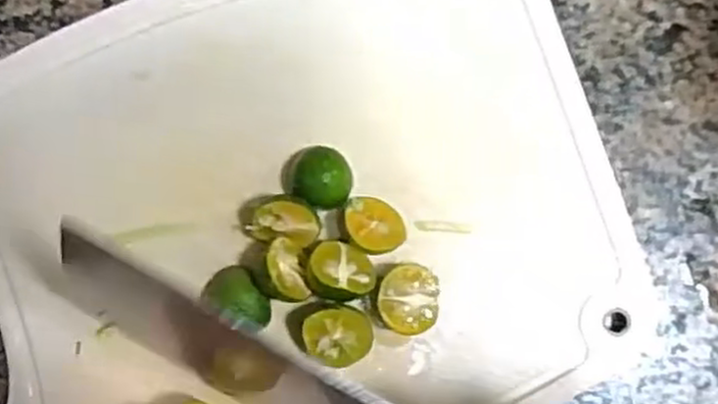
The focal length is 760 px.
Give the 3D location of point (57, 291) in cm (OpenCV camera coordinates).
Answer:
(-14.7, 4.3, 35.2)

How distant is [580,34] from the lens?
1.310ft

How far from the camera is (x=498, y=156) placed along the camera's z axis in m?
0.38

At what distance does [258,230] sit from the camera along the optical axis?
355mm

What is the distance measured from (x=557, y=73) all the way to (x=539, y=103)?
1.8 cm

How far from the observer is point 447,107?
38.0cm

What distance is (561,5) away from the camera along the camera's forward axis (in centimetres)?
40.1

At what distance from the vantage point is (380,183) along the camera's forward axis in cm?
37.5

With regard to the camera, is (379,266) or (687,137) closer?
(379,266)

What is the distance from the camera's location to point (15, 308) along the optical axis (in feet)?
1.15

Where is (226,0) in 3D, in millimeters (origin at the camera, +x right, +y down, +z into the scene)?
(-66, -100, 379)

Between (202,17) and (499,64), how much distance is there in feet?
0.48

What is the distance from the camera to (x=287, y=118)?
37.2 cm

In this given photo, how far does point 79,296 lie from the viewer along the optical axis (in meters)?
0.35

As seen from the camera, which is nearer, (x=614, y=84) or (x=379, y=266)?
(x=379, y=266)

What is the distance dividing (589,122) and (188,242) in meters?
0.20

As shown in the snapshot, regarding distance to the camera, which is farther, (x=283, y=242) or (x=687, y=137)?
(x=687, y=137)

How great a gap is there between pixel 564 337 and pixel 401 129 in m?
0.12

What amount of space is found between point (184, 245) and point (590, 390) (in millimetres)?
207

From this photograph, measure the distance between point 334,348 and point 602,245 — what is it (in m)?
0.13

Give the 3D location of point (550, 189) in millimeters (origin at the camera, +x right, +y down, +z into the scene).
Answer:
(89, -5, 380)
